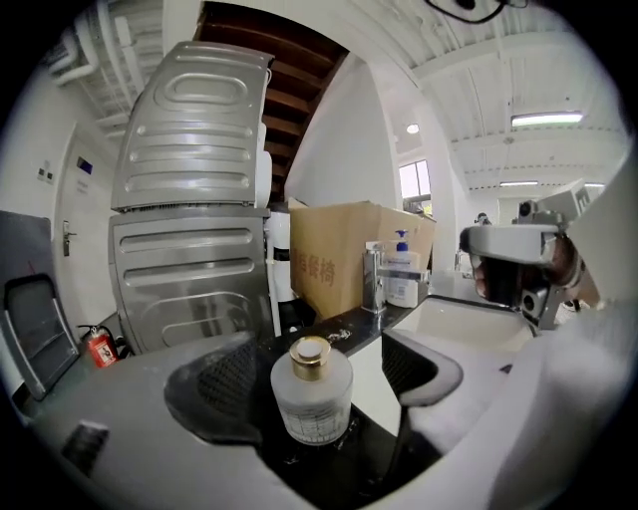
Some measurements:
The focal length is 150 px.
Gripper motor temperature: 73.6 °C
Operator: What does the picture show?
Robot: A fisheye view from a gripper shows its dark jaws around a whitish bottle with a gold-coloured collar, in a white room with a sink, a cardboard box and stacked silver machines.
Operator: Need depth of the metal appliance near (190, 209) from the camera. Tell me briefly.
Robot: I'd estimate 34.9 centimetres.
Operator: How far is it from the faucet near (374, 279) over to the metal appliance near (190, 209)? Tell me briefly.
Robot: About 53.8 centimetres apart.
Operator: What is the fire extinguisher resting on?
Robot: The floor
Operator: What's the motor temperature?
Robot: 73.6 °C
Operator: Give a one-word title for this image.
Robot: Bottle
